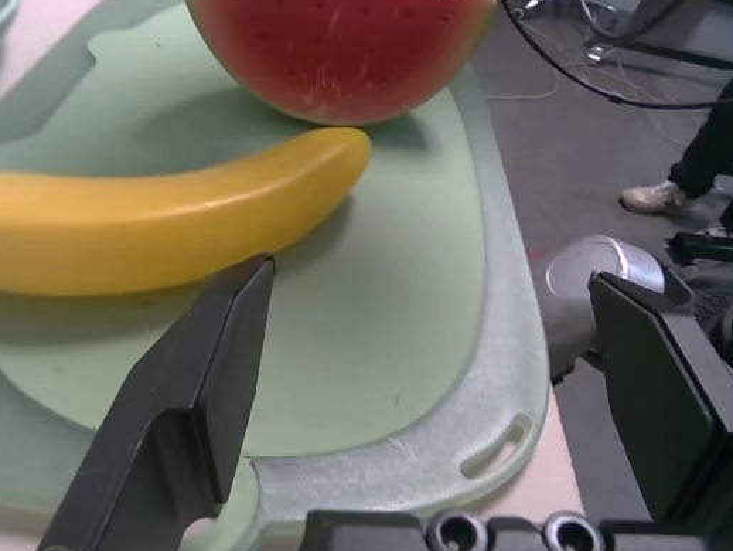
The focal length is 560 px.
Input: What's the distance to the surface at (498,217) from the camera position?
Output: The camera is 0.248 m from the surface at (498,217).
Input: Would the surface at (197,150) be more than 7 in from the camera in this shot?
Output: yes
